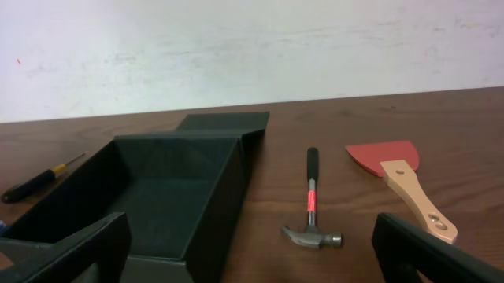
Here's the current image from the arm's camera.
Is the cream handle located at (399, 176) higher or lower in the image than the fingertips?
higher
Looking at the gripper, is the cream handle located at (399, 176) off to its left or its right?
right
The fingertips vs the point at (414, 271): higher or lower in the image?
higher
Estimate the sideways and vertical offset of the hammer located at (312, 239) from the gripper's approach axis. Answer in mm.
right: 65 mm; down: 135 mm
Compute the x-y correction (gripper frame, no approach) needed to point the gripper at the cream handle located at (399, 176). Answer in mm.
right: 189 mm; down: 105 mm
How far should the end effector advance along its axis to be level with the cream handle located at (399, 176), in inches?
approximately 8.0 in
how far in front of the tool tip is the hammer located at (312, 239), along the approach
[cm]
approximately 13.0 cm
